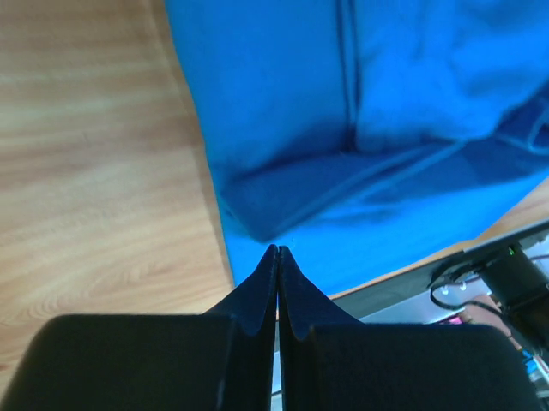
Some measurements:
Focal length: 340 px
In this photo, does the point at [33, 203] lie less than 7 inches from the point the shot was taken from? yes
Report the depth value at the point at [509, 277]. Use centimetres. The camera is 42.3 centimetres from the point at [509, 277].
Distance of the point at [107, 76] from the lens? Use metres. The camera is 0.092 metres from the point at [107, 76].
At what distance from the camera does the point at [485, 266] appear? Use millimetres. Around 447 millimetres.
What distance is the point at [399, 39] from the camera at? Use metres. Roughly 0.101 metres from the viewpoint.
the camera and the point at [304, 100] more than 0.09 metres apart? yes
